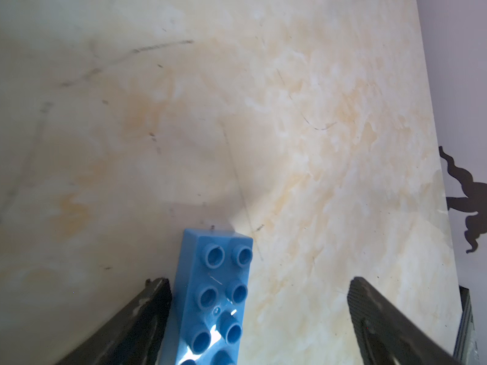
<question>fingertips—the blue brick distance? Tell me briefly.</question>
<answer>0.021 m away.</answer>
